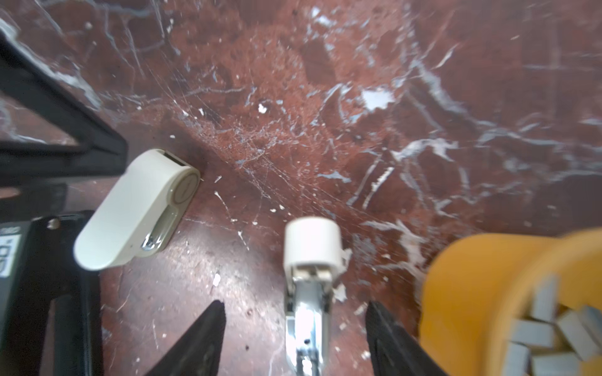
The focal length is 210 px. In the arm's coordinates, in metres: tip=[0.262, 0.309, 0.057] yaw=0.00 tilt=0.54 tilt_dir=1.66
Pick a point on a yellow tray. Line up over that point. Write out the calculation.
Yellow tray: at (472, 276)
Going straight down, the gripper lands at: (293, 289)
Error right in the image ≈ 0.082 m
Error up in the image ≈ 0.013 m
Image right, in the arm's axes = (cos(yaw), sin(yaw)) = (cos(0.00), sin(0.00)) = (1.000, 0.000)
Image up, in the arm's axes = (-sin(yaw), cos(yaw)) = (0.000, 1.000)
Move = error right · image right + error up · image up = 0.082 · (1.000, 0.000) + 0.013 · (0.000, 1.000) = (0.082, 0.013) m
New position = tip + move = (0.262, 0.309) + (0.082, 0.013) = (0.344, 0.322) m
Length of the move = √(0.082² + 0.013²) = 0.083 m
Lined up before the move (within 0.02 m)? 0.083 ≥ 0.02, so no
